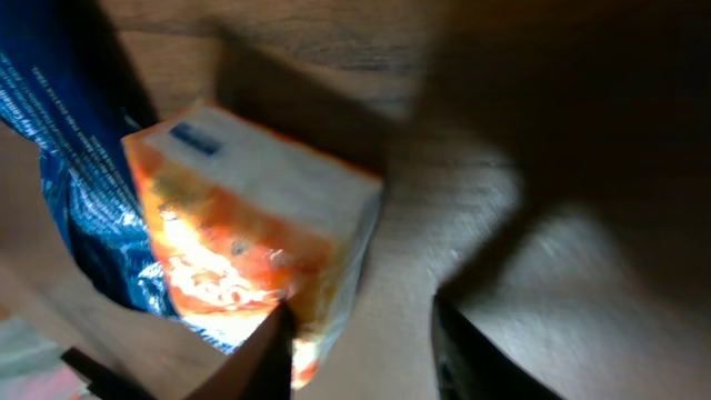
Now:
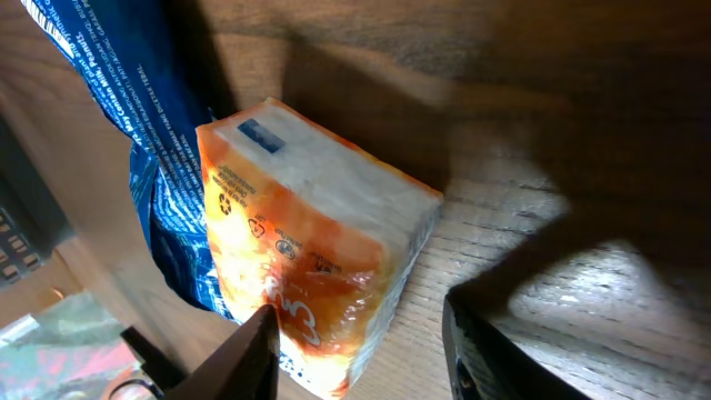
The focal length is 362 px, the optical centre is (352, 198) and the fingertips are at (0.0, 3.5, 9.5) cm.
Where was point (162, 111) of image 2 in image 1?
[67, 113]
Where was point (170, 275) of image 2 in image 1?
[100, 282]
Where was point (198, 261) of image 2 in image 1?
[128, 264]
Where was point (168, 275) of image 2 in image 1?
[97, 282]
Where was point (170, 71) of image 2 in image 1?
[72, 72]
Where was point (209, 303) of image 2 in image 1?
[144, 304]
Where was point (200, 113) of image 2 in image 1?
[111, 113]
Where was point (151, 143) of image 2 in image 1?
[58, 146]
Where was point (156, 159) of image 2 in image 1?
[66, 162]
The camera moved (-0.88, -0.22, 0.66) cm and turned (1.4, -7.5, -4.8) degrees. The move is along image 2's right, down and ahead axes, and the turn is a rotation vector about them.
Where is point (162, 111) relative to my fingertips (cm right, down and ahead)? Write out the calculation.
Same point in image 1: (67, 113)
Lens distortion: small, but the shift is too small to rely on once the turn is undone
Estimated depth ≈ 10.2 cm
Right of the camera = (x - centre x) × depth / focal length = (162 - 352) × 10.2 / 362 = -5.4 cm
Down from the camera = (y - centre y) × depth / focal length = (111 - 198) × 10.2 / 362 = -2.5 cm
From the fingertips = (right, down, depth) - fingertips = (-5.4, -2.5, 10.2) - (0.0, 3.5, 9.5) = (-5.4, -6.0, 0.7) cm
Between the fingers? no
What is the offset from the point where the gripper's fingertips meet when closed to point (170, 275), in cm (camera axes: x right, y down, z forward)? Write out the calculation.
Same point in image 1: (100, 282)
Lens distortion: small, but the shift is too small to rely on once the turn is undone
Estimated depth ≈ 15.3 cm
Right of the camera = (x - centre x) × depth / focal length = (170 - 352) × 15.3 / 362 = -7.7 cm
Down from the camera = (y - centre y) × depth / focal length = (275 - 198) × 15.3 / 362 = 3.3 cm
From the fingertips = (right, down, depth) - fingertips = (-7.7, 3.3, 15.3) - (0.0, 3.5, 9.5) = (-7.7, -0.2, 5.8) cm
Between the fingers? no
